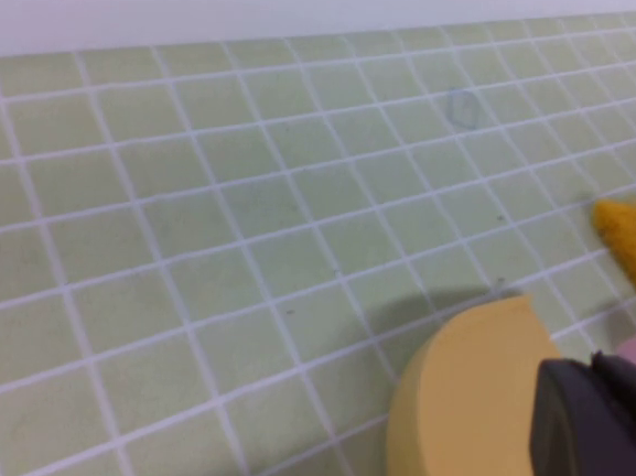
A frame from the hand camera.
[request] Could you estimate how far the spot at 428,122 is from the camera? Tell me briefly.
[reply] The distance between the lens and the spot at 428,122 is 49.1 cm.
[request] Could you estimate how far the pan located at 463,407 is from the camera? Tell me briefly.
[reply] The distance between the lens and the pan located at 463,407 is 37.0 cm.
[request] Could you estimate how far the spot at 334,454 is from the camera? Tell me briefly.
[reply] The distance between the lens and the spot at 334,454 is 33.2 cm.
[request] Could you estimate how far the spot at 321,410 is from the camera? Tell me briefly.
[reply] The distance between the lens and the spot at 321,410 is 34.2 cm.
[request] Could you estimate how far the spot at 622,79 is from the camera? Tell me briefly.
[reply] The distance between the lens and the spot at 622,79 is 61.1 cm.
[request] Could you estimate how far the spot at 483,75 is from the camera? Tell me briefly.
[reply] The distance between the lens and the spot at 483,75 is 54.4 cm.
